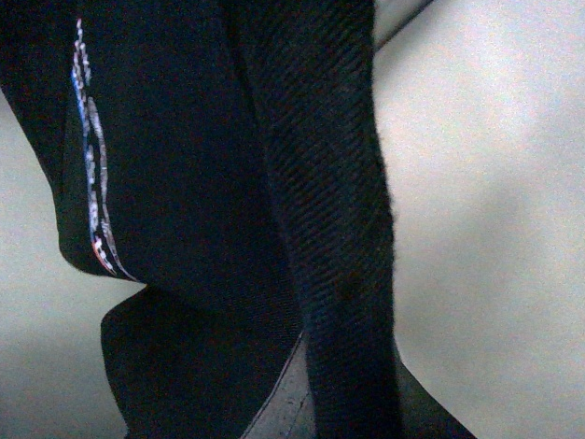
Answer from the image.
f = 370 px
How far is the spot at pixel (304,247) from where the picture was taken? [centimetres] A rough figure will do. Somewhere near 7 cm.
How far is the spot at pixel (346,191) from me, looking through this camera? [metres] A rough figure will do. Depth: 0.06 m.
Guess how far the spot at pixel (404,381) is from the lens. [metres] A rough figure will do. 0.07 m.
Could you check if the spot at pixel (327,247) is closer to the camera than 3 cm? no
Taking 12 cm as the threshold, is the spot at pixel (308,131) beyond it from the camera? no
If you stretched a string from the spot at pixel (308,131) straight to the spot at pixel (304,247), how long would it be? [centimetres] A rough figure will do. The distance is about 2 cm.
